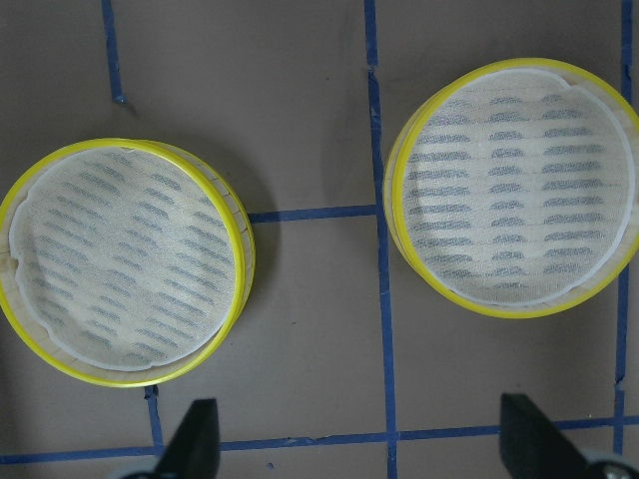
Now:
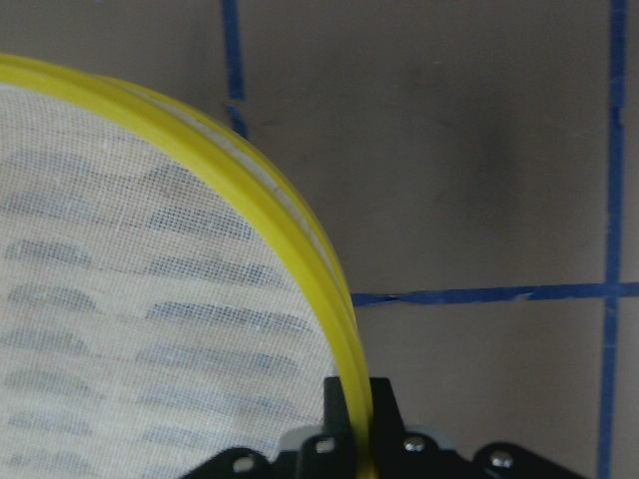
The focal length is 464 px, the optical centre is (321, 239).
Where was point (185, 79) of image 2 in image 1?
[335, 51]
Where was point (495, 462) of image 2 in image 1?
on the gripper
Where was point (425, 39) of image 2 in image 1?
[497, 22]
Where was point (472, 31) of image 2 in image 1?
[528, 16]
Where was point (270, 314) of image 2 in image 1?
[458, 154]
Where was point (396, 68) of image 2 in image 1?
[478, 41]
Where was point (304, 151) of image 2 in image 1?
[415, 99]
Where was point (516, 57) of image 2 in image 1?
[558, 33]
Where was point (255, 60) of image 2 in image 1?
[382, 38]
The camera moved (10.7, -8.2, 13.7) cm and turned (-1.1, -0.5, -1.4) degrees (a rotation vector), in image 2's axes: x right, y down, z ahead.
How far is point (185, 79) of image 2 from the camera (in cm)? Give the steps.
In image 1: (335, 51)
Lens distortion: small
With the camera's turn undone = (335, 51) rotated by (1.1, 0.5, 1.4) degrees = (344, 41)
Disparity in x = 344 − 185 = 159 px
Pixels from centre = 344 − 321 = 23 px
Depth = (focal length × move right − pixels from centre × move ahead) / disparity = (464 × 10.7 − 23 × 13.7) / 159 = (4964.8 − 315.1) / 159 = 4649.7 / 159 = 29.2 cm
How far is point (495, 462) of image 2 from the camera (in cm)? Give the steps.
In image 1: it moves with the camera, so can't triangulate
Depth by eye ≈ 10.4 cm
